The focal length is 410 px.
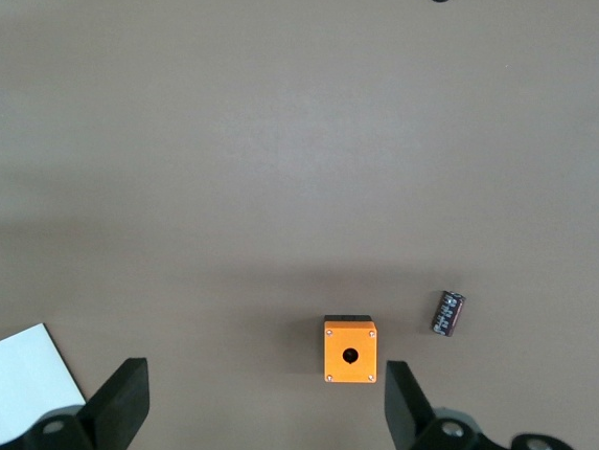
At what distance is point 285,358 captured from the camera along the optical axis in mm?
635

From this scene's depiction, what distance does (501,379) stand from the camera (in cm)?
61.8

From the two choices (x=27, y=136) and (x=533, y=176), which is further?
(x=27, y=136)

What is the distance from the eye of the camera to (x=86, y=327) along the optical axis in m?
0.650

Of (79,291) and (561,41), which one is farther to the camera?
(79,291)

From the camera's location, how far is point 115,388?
0.412 feet

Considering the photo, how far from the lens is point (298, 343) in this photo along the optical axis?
0.632 meters

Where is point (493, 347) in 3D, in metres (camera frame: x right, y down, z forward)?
(0.296, 0.187, 0.614)

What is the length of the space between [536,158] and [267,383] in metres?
0.531

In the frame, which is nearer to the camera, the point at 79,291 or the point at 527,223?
the point at 527,223

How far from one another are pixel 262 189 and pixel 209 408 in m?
0.362

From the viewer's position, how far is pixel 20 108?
626 mm

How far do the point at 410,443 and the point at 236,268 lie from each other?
526mm

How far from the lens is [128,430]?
130mm

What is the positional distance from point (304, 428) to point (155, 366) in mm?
259

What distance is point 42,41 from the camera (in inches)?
24.23

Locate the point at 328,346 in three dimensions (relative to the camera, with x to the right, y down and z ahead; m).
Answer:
(0.041, 0.171, 0.569)

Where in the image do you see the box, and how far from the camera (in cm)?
(351,350), 57.7 cm
